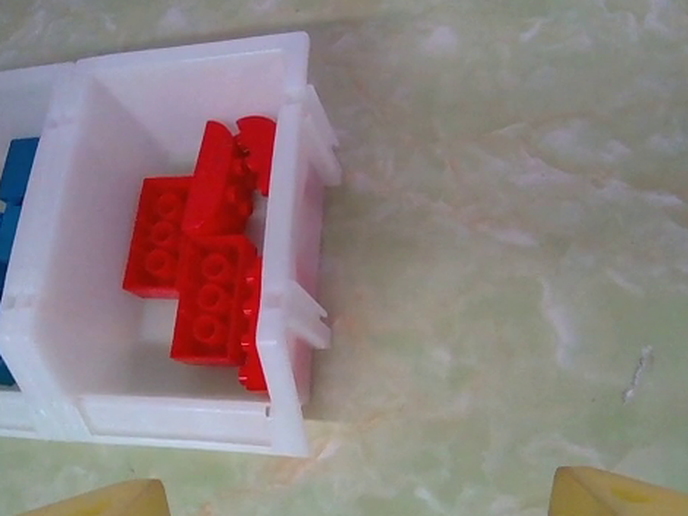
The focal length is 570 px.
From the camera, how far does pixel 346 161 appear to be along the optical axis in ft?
1.048

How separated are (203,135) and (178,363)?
0.122m

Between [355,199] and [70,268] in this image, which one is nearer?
[70,268]

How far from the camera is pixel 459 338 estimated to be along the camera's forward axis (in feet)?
0.891

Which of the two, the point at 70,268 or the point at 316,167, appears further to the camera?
the point at 316,167

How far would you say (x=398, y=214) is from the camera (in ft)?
0.987

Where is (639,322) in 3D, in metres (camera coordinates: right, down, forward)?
(0.133, 0.029, 0.254)

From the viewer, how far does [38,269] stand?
0.809 ft

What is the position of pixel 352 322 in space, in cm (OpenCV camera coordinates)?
(0.4, 3.3, 28.7)

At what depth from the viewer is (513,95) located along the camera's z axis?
308 millimetres

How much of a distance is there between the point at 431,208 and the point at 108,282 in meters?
0.169

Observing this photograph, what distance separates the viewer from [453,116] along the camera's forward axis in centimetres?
31.3

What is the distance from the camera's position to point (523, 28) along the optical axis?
320 millimetres

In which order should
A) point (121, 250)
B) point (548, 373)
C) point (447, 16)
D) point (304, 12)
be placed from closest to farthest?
point (548, 373) < point (121, 250) < point (447, 16) < point (304, 12)

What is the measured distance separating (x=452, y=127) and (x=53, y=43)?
0.978ft

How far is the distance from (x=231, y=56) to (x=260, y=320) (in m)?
0.125

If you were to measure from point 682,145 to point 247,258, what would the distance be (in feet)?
0.725

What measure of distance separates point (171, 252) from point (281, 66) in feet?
0.362

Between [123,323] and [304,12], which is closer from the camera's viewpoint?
[123,323]

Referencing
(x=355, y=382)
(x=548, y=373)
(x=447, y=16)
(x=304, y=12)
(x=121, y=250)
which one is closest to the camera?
(x=548, y=373)

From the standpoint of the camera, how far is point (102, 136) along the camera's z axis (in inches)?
11.13

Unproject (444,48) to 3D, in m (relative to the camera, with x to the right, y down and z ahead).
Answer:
(0.058, -0.119, 0.328)

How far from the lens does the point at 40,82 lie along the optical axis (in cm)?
28.6
